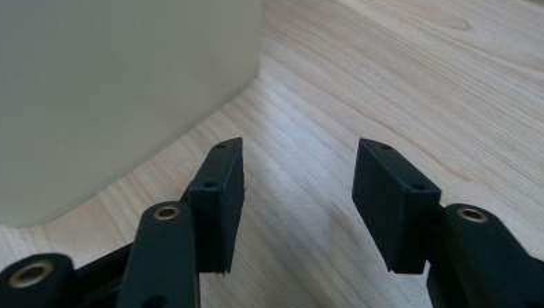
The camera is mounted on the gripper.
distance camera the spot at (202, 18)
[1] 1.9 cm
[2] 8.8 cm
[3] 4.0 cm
2

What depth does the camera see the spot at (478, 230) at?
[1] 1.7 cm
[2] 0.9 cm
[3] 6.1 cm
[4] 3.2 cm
3

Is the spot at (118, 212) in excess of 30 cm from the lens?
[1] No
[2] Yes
1

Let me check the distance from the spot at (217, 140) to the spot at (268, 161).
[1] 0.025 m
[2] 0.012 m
1

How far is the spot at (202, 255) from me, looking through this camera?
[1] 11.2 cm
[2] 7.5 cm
2

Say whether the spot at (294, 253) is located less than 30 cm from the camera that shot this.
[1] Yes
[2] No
1

